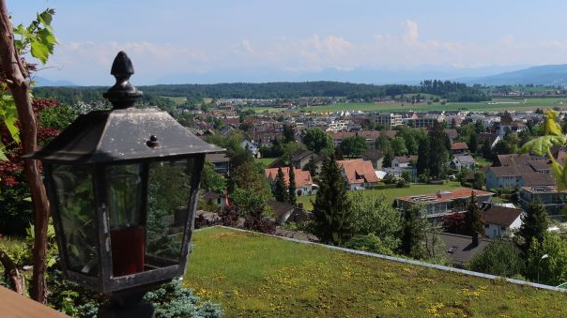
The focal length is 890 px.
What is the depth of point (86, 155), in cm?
108.5
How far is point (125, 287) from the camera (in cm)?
108.9
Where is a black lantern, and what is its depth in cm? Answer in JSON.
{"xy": [125, 237], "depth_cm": 109.5}
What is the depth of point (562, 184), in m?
1.047
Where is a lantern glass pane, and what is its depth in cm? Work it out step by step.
Location: (126, 218)
Endpoints: (124, 165), (127, 275)
Apparent span = √((127 − 124)² + (275 − 165)²) = 110 px
Real span ≈ 13.6 cm
Distance from the camera = focal length × real span / apparent span = 890 × 13.6 / 110 = 110.0 cm
